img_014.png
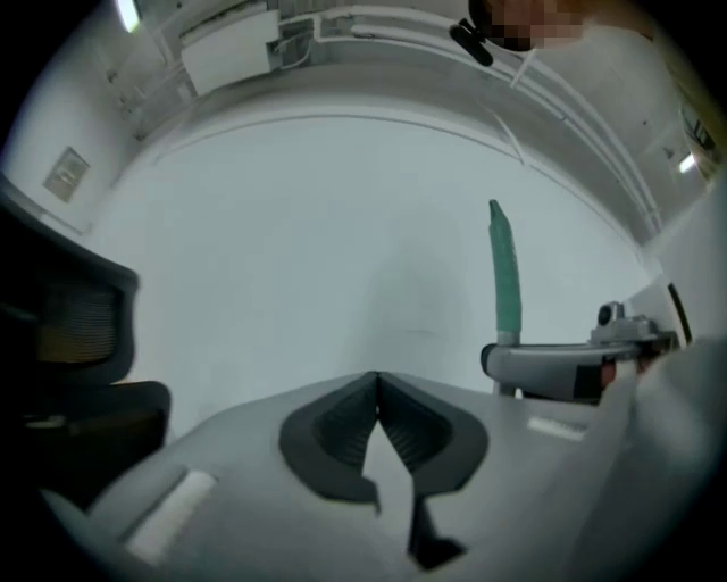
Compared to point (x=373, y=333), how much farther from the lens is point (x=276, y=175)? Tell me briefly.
Taking point (x=373, y=333) as the reference, point (x=276, y=175) is farther away by 0.123 m.
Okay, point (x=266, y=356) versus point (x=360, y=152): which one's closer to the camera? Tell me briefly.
In the depth comparison of point (x=266, y=356) and point (x=360, y=152), the closer one is point (x=266, y=356).
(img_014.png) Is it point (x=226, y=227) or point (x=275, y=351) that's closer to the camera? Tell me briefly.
Comparing point (x=226, y=227) with point (x=275, y=351), the nearer to the camera is point (x=275, y=351).
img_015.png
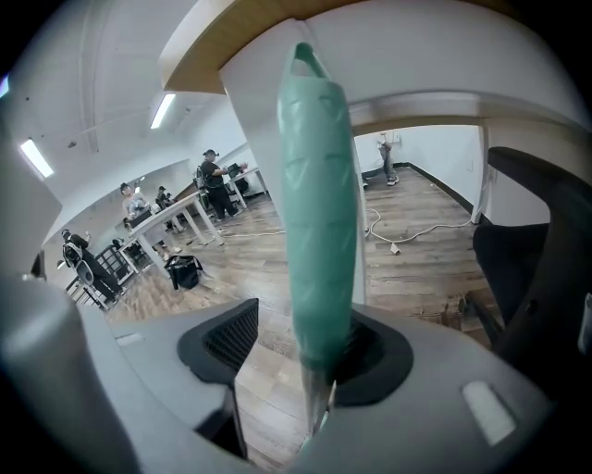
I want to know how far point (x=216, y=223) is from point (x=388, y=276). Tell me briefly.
The real-world distance between point (x=216, y=223) and point (x=388, y=276) is approximately 3.289 m.
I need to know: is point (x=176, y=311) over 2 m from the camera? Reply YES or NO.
NO
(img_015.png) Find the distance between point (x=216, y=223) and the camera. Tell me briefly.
Point (x=216, y=223) has a depth from the camera of 2.995 m.
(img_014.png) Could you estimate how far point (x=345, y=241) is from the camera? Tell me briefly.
Point (x=345, y=241) appears at a camera distance of 0.438 m.
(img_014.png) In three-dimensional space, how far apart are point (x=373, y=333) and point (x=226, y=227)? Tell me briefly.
The straight-line distance between point (x=373, y=333) and point (x=226, y=227) is 0.561 m.
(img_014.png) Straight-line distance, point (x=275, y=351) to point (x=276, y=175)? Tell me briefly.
The segment joining point (x=275, y=351) and point (x=276, y=175) has a length of 0.583 m.
